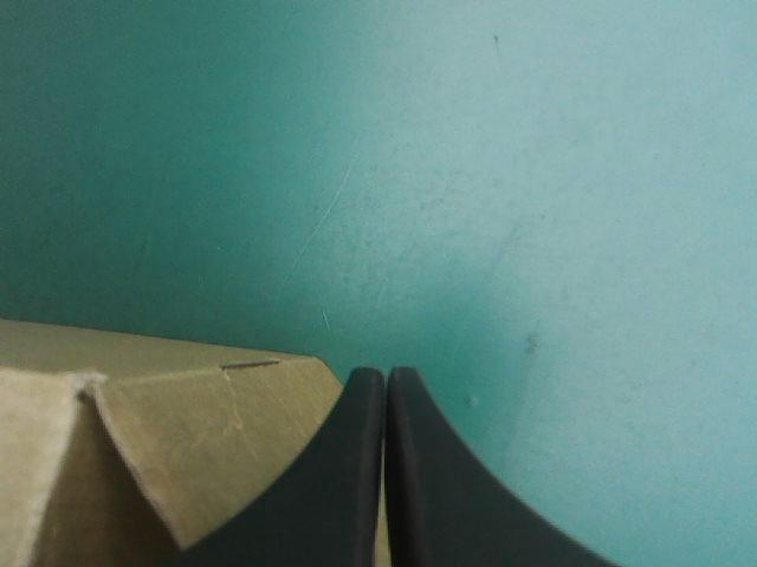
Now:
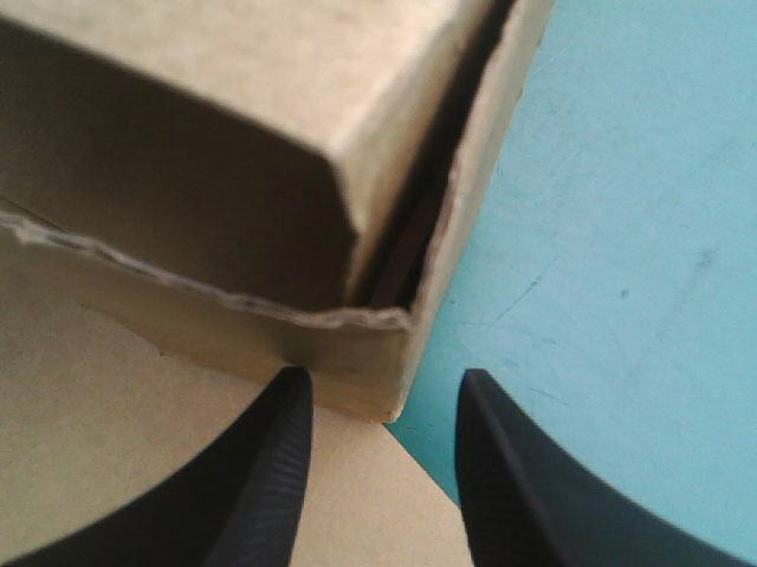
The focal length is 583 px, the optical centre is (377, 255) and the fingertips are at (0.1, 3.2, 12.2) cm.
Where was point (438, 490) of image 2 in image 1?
out of view
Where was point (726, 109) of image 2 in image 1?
[508, 189]
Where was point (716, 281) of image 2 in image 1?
[545, 361]
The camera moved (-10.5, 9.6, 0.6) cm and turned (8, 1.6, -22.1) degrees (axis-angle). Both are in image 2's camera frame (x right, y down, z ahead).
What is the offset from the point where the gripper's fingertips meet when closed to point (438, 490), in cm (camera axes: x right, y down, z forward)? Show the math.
In image 1: out of view, so can't triangulate
Depth: about 21.8 cm
Right of the camera = (x - centre x) * depth / focal length = (438 - 377) * 21.8 / 583 = 2.3 cm
Down from the camera = (y - centre y) * depth / focal length = (490 - 255) * 21.8 / 583 = 8.8 cm
From the fingertips = (right, down, depth) - fingertips = (2.3, 8.8, 21.8) - (0.1, 3.2, 12.2) = (2.2, 5.6, 9.6) cm
Would closing now pinch that exact spot? no
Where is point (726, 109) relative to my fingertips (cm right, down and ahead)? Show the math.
In image 1: (508, 189)
Lens distortion: small
Without the rotation = (508, 189) rotated by (-8, -1.6, 22.1) degrees = (491, 319)
Disparity in x = 491 - 726 = -235 px
Pixels from centre = 491 - 377 = 114 px
Depth = (focal length * move right - pixels from centre * move ahead) / disparity = (583 * (-10.5) - 114 * 0.6) / (-235) = (-6121.5 - 68.4) / (-235) = -6189.9 / (-235) = 26.3 cm
Right of the camera = (x - centre x) * depth / focal length = (726 - 377) * 26.3 / 583 = 15.7 cm
Down from the camera = (y - centre y) * depth / focal length = (109 - 255) * 26.3 / 583 = -6.6 cm
From the fingertips = (right, down, depth) - fingertips = (15.7, -6.6, 26.3) - (0.1, 3.2, 12.2) = (15.6, -9.8, 14.1) cm
Would closing now pinch that exact spot? no
